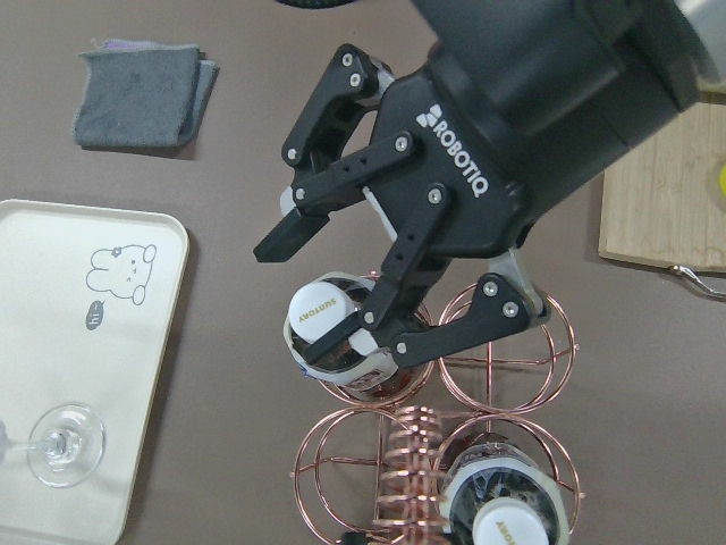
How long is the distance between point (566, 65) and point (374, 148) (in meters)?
0.091

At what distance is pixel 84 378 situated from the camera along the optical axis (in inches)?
18.88

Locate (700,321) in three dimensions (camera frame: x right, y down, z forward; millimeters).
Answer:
(290, 40, 454)

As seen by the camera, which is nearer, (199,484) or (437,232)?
(437,232)

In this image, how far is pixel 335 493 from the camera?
0.437 metres

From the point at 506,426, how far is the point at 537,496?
0.129 metres

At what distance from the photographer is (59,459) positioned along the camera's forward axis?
454 millimetres

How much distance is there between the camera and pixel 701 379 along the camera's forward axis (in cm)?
44.0

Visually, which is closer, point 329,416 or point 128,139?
point 329,416

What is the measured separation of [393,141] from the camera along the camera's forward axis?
20.3 cm

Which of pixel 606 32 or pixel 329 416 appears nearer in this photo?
pixel 606 32

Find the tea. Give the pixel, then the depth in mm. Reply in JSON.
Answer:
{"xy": [323, 328], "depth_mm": 263}

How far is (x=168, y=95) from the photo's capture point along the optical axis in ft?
1.802

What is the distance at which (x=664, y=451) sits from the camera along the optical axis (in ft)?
1.401

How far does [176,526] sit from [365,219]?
0.313 meters

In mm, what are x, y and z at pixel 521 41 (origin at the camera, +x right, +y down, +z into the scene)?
(39, -58, 131)

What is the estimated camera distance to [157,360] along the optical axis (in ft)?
1.549

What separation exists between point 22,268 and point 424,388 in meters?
0.405
